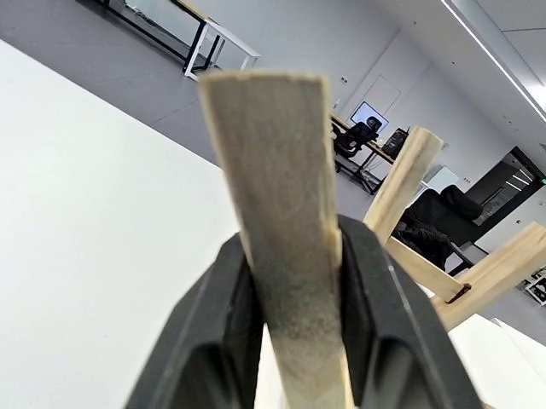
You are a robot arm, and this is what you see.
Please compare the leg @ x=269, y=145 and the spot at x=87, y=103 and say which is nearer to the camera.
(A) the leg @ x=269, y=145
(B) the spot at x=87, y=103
(A)
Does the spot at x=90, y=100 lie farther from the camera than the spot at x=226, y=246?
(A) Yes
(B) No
(A)
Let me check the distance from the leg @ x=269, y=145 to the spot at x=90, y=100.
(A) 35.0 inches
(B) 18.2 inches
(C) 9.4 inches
(B)
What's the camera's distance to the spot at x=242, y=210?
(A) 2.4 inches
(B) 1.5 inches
(A)
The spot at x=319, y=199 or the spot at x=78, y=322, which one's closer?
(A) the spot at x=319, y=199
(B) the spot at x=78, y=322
(A)
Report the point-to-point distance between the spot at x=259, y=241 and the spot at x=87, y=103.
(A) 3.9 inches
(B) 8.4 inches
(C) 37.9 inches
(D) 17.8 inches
(D)
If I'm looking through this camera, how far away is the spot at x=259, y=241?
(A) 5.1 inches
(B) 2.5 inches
(B)
